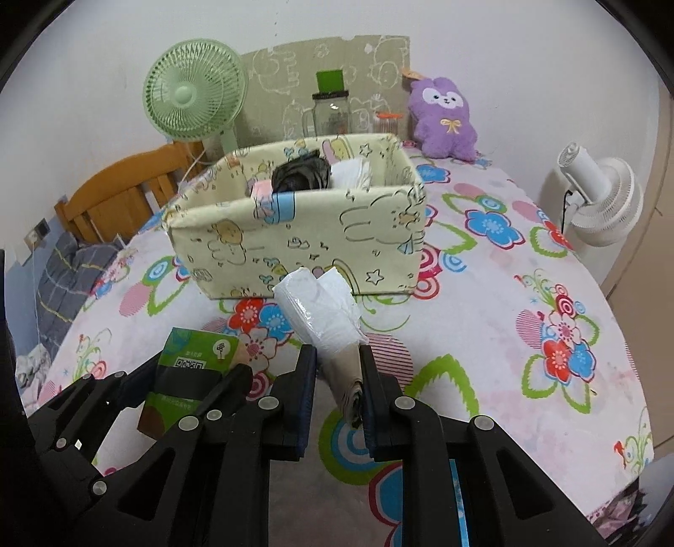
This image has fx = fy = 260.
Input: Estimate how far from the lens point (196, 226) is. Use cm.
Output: 16.2 centimeters
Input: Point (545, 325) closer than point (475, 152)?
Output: Yes
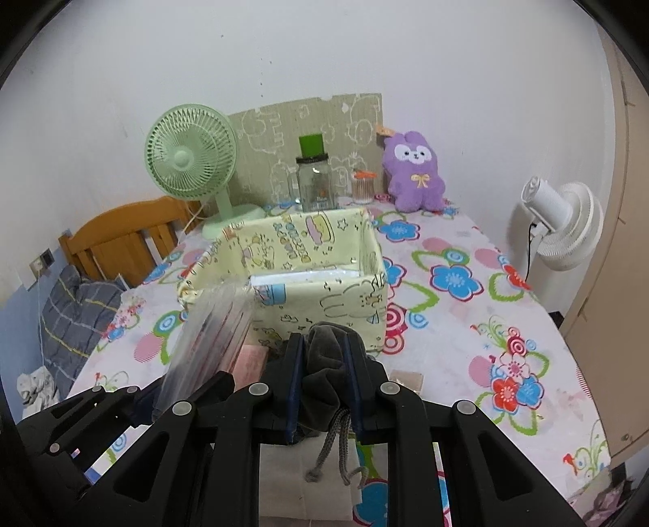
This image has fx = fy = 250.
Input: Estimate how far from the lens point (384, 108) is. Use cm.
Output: 51.2 centimeters
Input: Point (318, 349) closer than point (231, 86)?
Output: Yes
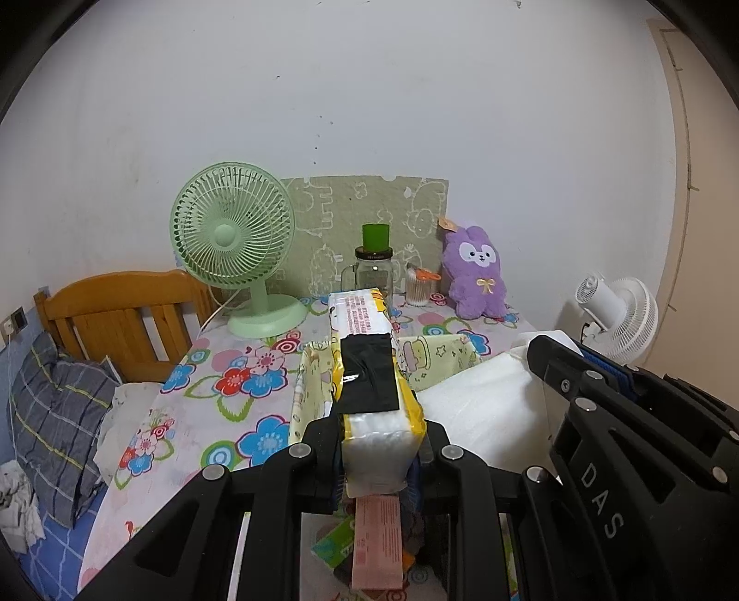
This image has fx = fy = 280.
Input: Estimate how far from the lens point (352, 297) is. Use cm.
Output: 11.7 centimeters
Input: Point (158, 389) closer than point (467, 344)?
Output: No
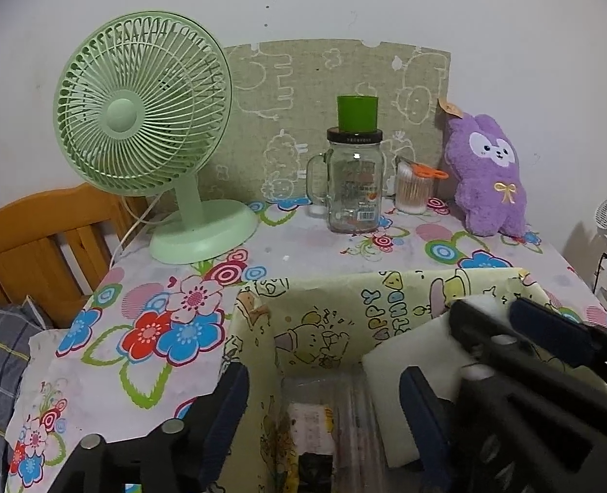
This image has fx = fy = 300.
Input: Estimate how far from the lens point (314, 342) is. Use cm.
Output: 18.5 centimeters
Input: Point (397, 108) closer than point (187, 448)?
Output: No
